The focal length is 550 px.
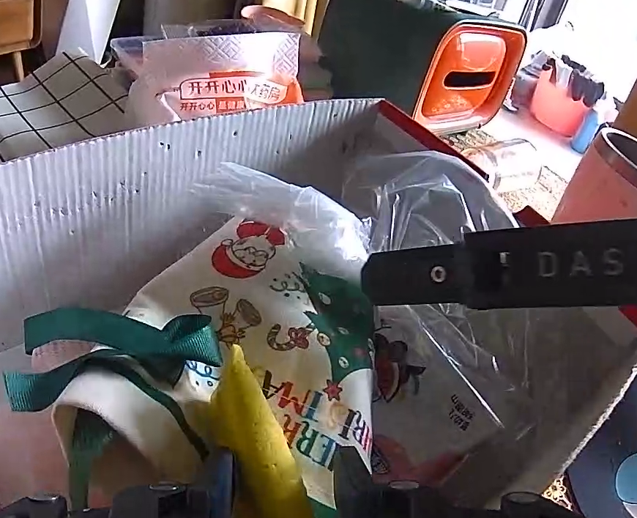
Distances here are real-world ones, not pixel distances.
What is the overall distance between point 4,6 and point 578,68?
2489mm

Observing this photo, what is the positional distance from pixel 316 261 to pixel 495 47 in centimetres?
41.6

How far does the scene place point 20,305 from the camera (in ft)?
0.784

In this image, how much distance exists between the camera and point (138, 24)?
172.8 cm

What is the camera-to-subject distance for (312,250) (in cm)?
23.0

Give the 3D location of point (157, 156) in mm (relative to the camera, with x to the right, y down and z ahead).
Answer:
(-75, -50, 251)

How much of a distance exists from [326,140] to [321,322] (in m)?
0.137

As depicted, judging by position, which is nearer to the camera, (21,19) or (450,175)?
(450,175)

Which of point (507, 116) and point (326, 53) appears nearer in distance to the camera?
point (326, 53)

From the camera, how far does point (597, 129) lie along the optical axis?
2290mm

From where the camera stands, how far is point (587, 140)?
2.327 metres

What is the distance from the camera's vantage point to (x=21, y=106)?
439 mm

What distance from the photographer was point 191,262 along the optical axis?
0.752 ft

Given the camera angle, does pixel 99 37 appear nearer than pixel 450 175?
No

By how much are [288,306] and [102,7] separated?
5.290ft

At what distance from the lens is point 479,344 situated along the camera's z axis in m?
0.267

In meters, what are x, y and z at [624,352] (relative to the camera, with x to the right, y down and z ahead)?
(0.150, 0.041, 0.235)

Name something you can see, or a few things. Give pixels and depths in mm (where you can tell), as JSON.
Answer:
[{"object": "white corrugated box", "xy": [56, 222], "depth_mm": 229}, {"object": "Christmas-print cloth bag", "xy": [290, 295], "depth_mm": 223}, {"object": "yellow cloth", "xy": [268, 448]}]
